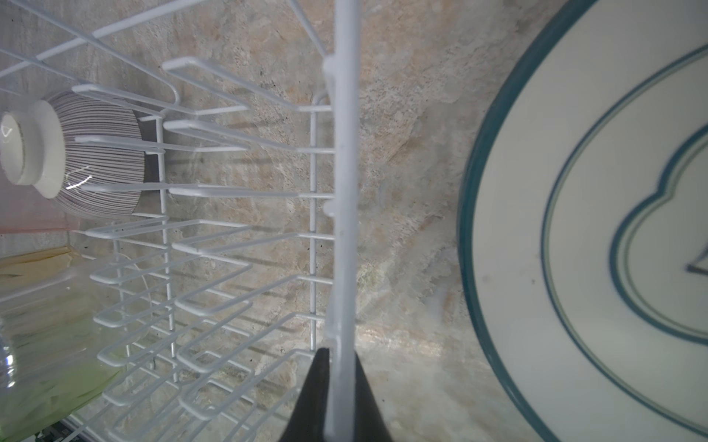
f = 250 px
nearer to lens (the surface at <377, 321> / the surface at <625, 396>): The surface at <625, 396>.
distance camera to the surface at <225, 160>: 0.209 m.
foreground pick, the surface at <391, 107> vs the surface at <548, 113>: The surface at <548, 113>.
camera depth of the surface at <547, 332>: 0.103 m.
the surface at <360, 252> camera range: 0.171 m.
